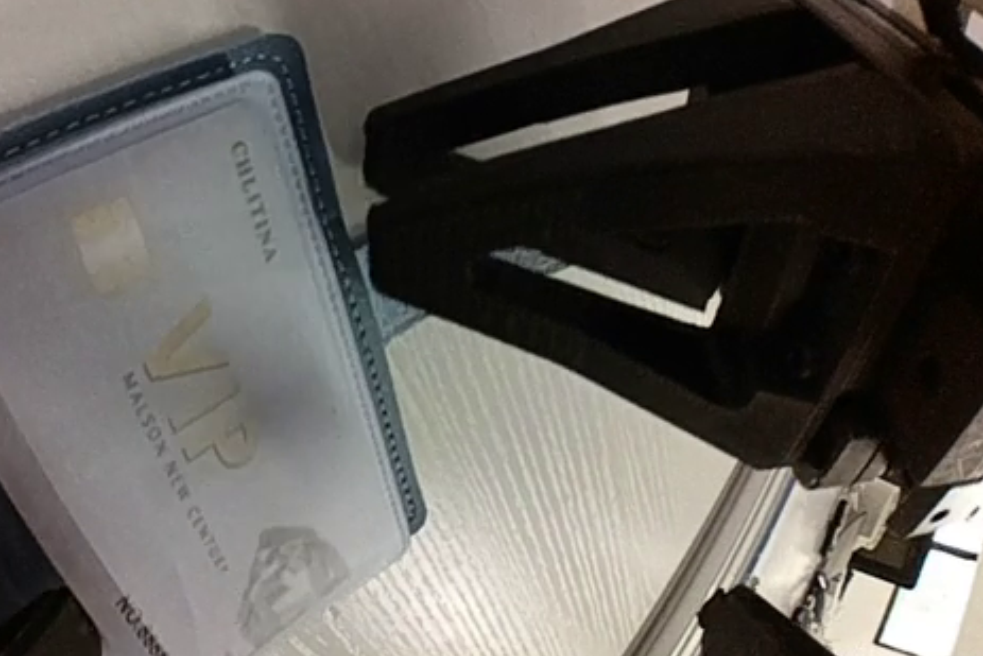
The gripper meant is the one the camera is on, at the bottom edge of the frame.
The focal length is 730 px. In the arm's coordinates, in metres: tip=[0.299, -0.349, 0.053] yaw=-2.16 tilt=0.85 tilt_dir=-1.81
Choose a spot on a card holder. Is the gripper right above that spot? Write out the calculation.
Card holder: pixel (134, 245)
Where the gripper would land: (253, 556)
Gap right in the image ≈ -0.017 m
Gap up in the image ≈ 0.055 m
Image right, in the arm's axes = (cos(yaw), sin(yaw)) = (cos(-2.16), sin(-2.16)) = (-0.556, -0.831)
Image up, in the arm's axes = (-sin(yaw), cos(yaw)) = (0.831, -0.556)
Move = gap right * image right + gap up * image up = -0.017 * (-0.556, -0.831) + 0.055 * (0.831, -0.556) = (0.055, -0.016) m
New position = tip + move = (0.299, -0.349) + (0.055, -0.016) = (0.354, -0.365) m
Distance to move = sqrt(0.055^2 + (-0.016)^2) = 0.057 m
Lined up (within 0.02 m)? 0.057 >= 0.02, so no
